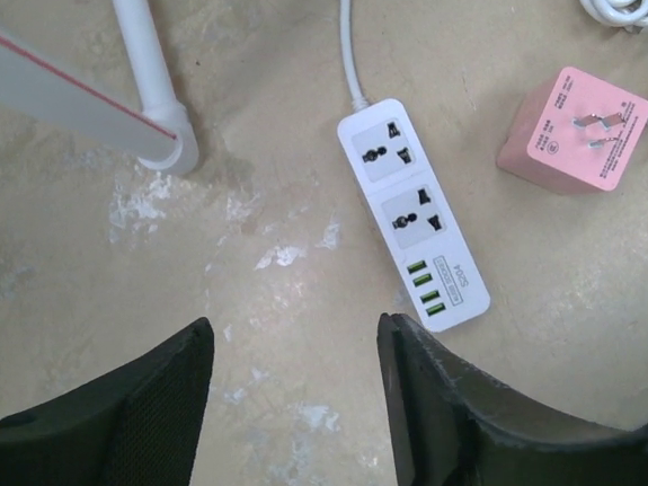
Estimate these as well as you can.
If a scanner moves across this frame left to right, which of the plug @ (579, 118) or the white power strip @ (387, 156) gets scanned earlier? the white power strip
If the white power strip @ (387, 156) tows the plug @ (579, 118) behind it, which way is the pair heading in the image, left or right? left
